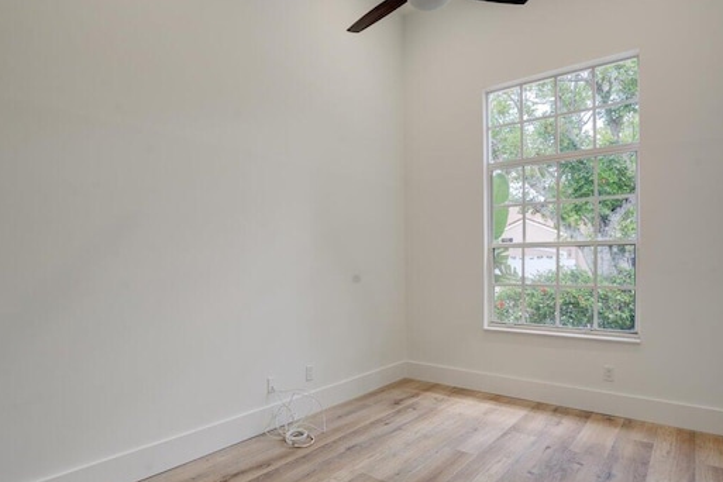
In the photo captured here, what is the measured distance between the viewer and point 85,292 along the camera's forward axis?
7.44 ft

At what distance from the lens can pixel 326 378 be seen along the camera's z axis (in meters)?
3.54

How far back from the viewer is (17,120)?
2105 millimetres

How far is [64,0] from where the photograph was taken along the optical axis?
7.44 feet

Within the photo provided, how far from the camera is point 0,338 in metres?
2.01

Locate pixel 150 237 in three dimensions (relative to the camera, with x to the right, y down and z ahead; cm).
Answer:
(-120, -2, 254)

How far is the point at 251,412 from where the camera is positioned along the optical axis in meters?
2.98

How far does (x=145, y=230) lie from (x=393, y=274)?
7.91ft

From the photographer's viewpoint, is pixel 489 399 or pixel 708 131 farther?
pixel 489 399

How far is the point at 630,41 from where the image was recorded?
3.22 meters

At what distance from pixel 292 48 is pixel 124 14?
1.22 metres

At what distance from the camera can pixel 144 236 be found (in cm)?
251

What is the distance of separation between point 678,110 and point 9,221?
403 centimetres

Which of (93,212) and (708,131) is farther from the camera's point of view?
(708,131)

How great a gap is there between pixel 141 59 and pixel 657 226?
11.6 feet

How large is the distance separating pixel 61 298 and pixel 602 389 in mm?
3595

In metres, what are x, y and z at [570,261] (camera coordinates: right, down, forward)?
(1.72, 0.17, 3.55)

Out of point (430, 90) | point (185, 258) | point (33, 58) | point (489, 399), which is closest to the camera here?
point (33, 58)

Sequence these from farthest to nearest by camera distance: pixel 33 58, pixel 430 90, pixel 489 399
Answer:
pixel 430 90, pixel 489 399, pixel 33 58

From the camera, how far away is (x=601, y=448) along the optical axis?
2.65 metres

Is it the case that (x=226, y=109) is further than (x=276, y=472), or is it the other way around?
(x=226, y=109)

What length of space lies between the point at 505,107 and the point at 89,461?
3.95 m

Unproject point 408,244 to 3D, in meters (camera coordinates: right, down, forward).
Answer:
(0.48, 0.04, 4.47)
